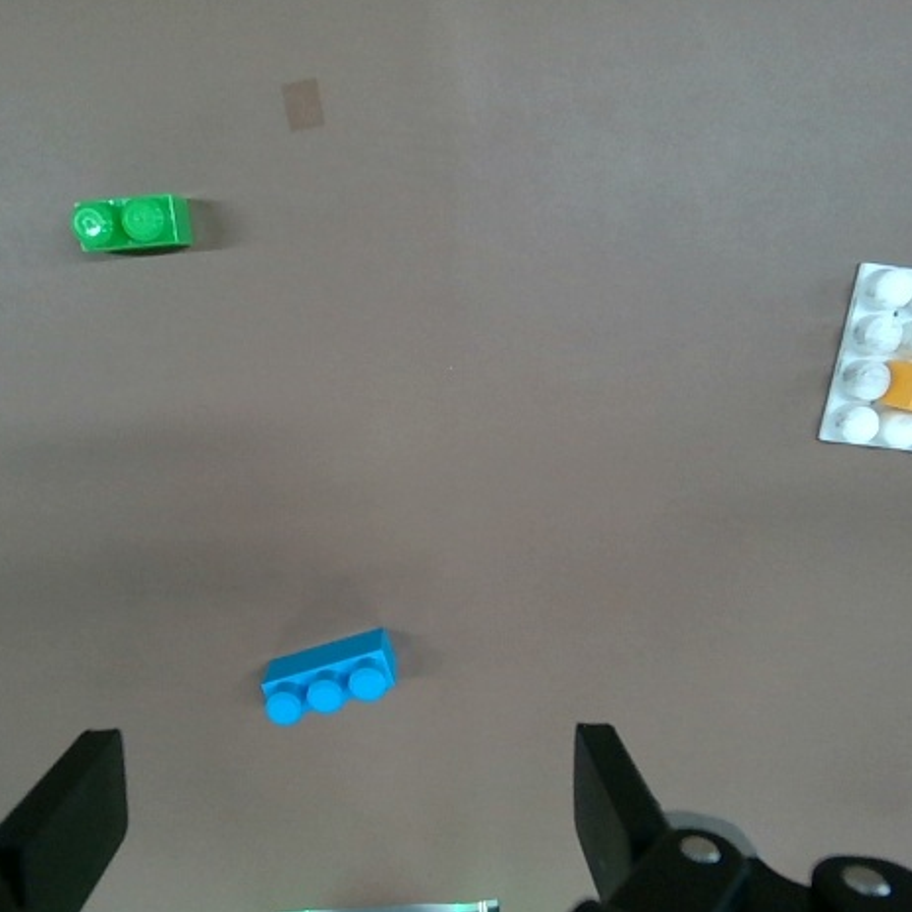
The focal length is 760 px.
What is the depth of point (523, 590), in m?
0.58
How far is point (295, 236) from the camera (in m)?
0.52
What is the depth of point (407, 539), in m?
0.57
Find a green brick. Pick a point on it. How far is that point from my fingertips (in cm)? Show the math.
Where the fingertips would meet: at (353, 740), depth ≈ 16.4 cm
Green brick: at (140, 223), depth ≈ 47.7 cm
Ahead = object depth − fingertip depth = 47.7 − 16.4 = 31.3 cm
Right of the fingertips ≈ -15.4 cm
Down from the fingertips ≈ -20.7 cm
Total distance = √(ahead² + right² + down²) = √(31.3² + (-15.4)² + (-20.7)²) = 40.6 cm
